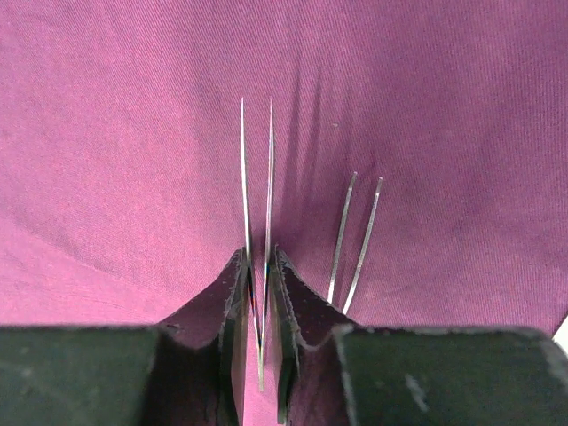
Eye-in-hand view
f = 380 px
[request] is it lined up with the matte purple cloth at column 65, row 203 within 0.05 meters or not
[reply] no
